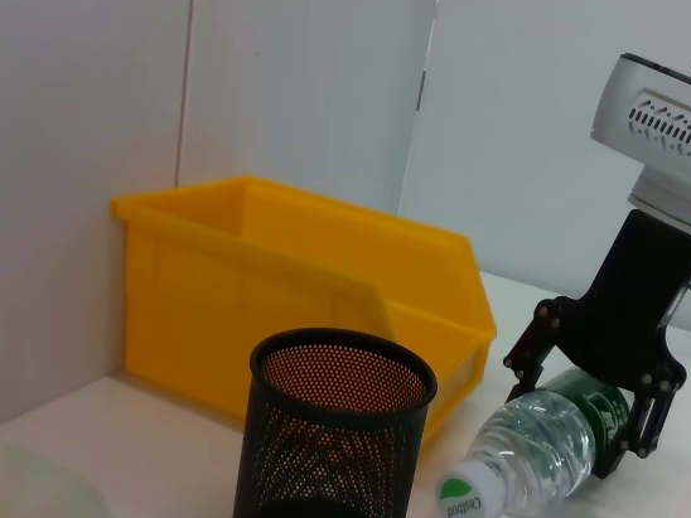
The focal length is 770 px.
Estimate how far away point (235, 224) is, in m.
0.577
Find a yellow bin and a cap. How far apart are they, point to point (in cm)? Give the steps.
Yellow bin: pixel (236, 261), depth ~ 44.1 cm
Cap: pixel (472, 492), depth ~ 36.9 cm
Gap across the image ~ 16.9 cm
Depth gap = 44.1 - 36.9 = 7.2 cm
Straight-line distance = sqrt(gap across the image**2 + depth gap**2) = sqrt(16.9**2 + 7.2**2) = 18.4 cm
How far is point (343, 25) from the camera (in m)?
0.659
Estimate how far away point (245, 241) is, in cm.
43.7
